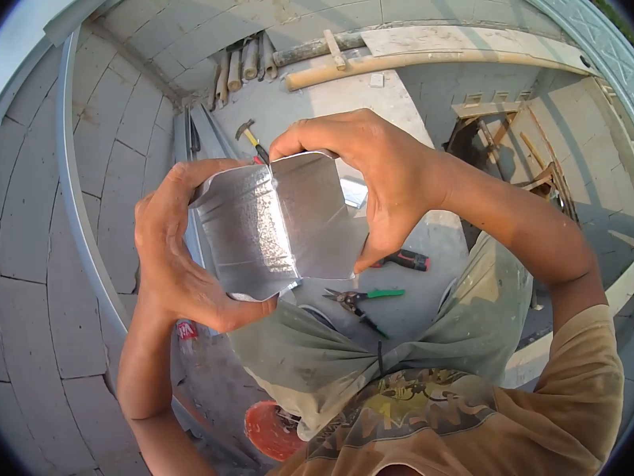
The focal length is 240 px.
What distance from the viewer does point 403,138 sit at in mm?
132

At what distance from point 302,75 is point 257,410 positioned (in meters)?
1.229

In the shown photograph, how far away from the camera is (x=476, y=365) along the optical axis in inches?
11.54

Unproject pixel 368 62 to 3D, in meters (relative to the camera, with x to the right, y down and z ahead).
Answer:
(0.210, -0.705, 0.782)

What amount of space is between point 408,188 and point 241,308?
0.424 ft

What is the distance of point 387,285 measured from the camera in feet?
2.241

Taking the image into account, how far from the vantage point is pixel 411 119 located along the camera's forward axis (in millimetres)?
763

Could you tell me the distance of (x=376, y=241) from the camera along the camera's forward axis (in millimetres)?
162

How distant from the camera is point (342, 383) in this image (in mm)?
361

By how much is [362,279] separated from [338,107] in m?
0.614

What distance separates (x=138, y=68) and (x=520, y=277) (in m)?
1.529

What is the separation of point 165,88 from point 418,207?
1.404 m

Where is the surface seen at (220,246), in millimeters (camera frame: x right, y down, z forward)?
(-84, 8, 199)

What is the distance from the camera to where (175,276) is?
124 mm

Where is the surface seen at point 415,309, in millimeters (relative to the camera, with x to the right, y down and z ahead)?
(283, 207, 641)

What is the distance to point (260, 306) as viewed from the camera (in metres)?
0.152

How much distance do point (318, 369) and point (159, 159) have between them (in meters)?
1.089

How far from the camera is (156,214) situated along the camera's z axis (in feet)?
0.355
